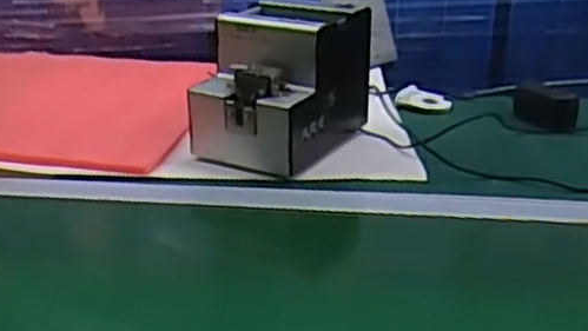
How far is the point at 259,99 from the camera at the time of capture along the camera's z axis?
2.591ft

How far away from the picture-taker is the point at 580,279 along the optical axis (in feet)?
4.008

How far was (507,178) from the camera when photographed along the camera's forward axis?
836mm

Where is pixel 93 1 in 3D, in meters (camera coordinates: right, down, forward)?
(-0.296, -0.242, 1.178)

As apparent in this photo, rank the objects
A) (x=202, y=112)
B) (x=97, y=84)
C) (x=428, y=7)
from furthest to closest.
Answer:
(x=428, y=7) → (x=97, y=84) → (x=202, y=112)

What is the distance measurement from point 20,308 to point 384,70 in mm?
708

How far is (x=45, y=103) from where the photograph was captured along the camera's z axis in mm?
1030

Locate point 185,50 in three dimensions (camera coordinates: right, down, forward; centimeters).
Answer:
(-16.3, -17.3, 119.7)

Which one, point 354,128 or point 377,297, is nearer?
point 354,128

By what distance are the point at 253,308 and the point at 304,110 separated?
661mm

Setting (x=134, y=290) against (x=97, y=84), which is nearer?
(x=97, y=84)

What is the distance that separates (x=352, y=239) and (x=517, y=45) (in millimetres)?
420

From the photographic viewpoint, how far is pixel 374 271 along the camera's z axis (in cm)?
135.1

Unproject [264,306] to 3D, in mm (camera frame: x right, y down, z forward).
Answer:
(-51, 245, 1380)

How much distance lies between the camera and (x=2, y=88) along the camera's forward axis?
1.035 m

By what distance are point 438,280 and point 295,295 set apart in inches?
9.65

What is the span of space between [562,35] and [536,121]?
247mm

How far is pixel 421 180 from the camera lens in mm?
820

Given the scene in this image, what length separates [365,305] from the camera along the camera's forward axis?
1.354 m

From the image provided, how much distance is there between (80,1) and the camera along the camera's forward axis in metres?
1.178

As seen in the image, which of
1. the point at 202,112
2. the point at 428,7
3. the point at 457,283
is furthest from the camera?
the point at 457,283

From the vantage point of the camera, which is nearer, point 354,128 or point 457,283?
point 354,128

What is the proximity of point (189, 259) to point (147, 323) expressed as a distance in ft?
0.437
